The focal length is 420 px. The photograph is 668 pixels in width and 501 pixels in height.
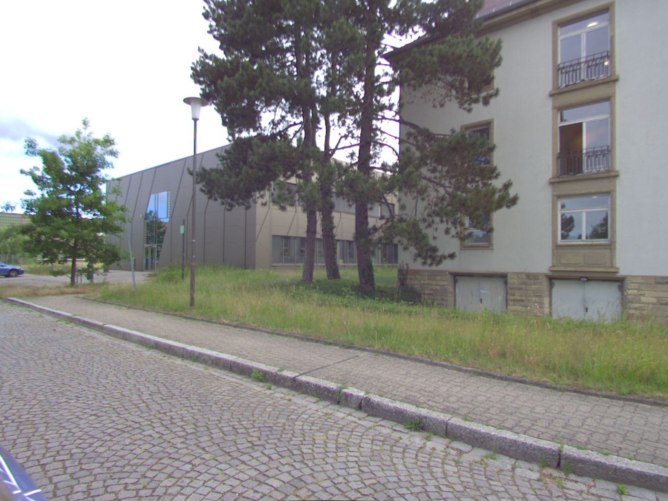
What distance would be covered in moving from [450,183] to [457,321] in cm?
935

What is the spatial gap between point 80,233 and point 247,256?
13129 mm

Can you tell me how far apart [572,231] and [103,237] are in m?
21.5

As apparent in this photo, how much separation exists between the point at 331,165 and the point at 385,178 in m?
2.04

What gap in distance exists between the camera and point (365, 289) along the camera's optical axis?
18.5m

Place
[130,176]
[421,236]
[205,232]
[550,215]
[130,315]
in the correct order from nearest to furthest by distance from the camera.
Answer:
1. [130,315]
2. [421,236]
3. [550,215]
4. [205,232]
5. [130,176]

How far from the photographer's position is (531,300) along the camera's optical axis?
683 inches

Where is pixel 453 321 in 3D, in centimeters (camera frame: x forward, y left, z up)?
(908, -259, -150)

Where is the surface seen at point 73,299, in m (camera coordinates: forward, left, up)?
(14.78, 9.30, -1.70)

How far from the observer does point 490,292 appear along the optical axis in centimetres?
1890

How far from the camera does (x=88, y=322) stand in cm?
978

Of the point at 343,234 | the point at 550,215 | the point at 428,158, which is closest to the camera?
the point at 428,158

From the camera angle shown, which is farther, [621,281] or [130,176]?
[130,176]

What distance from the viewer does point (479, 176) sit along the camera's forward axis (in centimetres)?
1595

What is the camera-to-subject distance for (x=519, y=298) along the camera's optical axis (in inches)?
696

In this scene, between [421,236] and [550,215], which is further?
[550,215]

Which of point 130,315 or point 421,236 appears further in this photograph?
point 421,236

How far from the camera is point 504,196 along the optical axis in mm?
13563

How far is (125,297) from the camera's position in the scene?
43.7ft

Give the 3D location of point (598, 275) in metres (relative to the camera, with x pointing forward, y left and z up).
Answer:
(15.88, -10.01, -0.93)

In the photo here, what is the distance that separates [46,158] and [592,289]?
23210mm

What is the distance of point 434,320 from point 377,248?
14.4 ft

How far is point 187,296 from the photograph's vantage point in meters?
11.3
